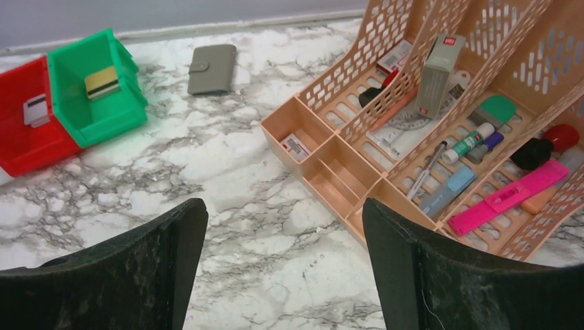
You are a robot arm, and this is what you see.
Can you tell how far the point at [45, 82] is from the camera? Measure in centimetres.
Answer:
Approximately 49.5 centimetres.
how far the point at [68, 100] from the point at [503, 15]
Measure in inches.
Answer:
It's about 26.2 inches.
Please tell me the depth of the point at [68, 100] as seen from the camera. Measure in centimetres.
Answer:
I'd estimate 50.3 centimetres.
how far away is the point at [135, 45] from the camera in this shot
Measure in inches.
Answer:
Close to 24.2 inches.
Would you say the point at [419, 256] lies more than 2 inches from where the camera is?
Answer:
yes
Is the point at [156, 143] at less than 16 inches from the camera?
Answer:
no
